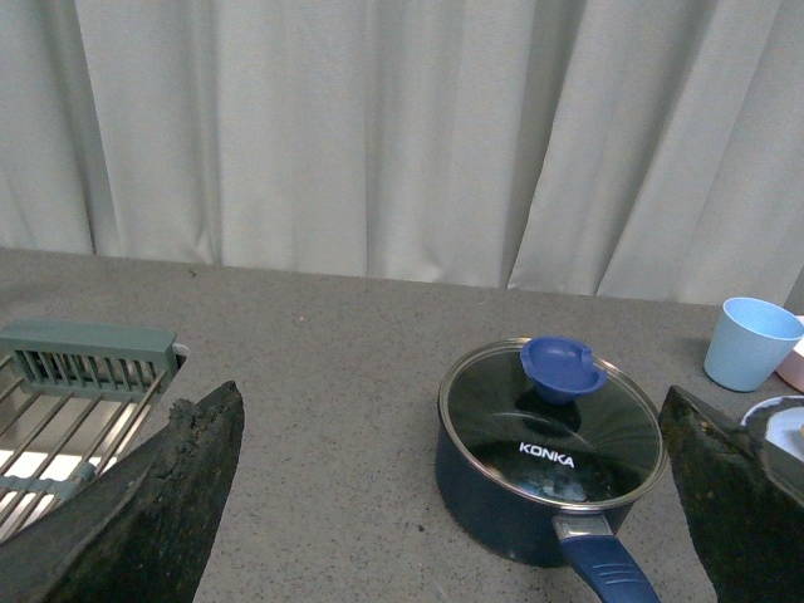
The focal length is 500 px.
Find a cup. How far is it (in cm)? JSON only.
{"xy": [755, 336], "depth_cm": 50.9}
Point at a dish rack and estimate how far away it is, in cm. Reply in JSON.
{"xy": [82, 383], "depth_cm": 59.2}
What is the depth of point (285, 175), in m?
0.631
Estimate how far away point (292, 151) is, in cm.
61.1
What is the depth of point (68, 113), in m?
0.622
